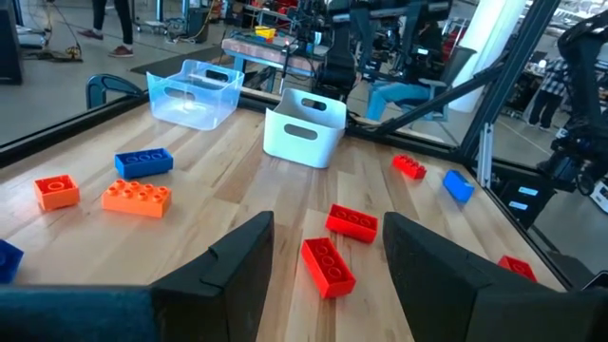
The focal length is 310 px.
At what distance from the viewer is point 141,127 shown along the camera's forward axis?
52.5cm

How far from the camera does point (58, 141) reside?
429 mm

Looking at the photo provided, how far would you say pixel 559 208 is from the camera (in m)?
2.676

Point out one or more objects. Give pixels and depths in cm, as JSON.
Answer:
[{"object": "red block", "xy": [328, 266], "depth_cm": 31.2}]

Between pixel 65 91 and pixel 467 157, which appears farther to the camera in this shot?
pixel 65 91

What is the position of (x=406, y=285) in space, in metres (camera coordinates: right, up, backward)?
(0.029, -0.032, -0.088)

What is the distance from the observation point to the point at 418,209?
0.503 metres

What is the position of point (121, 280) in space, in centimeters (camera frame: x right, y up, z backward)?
(-16.3, -9.4, -26.8)

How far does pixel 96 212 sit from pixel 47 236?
4.8 centimetres

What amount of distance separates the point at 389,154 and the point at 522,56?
331 mm

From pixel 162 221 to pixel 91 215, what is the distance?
0.072 metres

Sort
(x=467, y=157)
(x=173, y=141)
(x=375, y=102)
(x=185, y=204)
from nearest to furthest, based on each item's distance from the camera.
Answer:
(x=185, y=204)
(x=173, y=141)
(x=375, y=102)
(x=467, y=157)

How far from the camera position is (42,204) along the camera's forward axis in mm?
311

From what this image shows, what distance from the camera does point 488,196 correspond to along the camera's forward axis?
2.024ft

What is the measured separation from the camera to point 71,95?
8.677 ft

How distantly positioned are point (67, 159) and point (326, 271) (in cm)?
36.6

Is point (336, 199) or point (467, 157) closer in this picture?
point (336, 199)

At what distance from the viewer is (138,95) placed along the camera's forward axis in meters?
0.601
